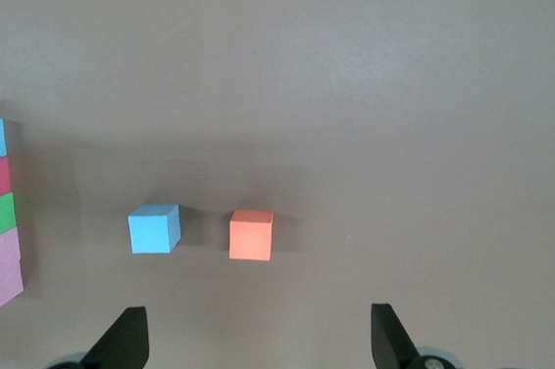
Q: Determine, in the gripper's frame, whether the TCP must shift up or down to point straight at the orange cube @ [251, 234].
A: down
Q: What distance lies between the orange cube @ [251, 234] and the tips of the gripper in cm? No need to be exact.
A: 41 cm
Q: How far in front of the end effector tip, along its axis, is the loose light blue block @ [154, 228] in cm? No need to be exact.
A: 40 cm
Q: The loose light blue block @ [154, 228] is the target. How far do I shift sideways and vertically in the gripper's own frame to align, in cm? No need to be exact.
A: 18 cm left; 7 cm down
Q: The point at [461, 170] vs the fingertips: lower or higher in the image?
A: higher
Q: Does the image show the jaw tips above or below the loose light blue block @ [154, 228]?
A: below
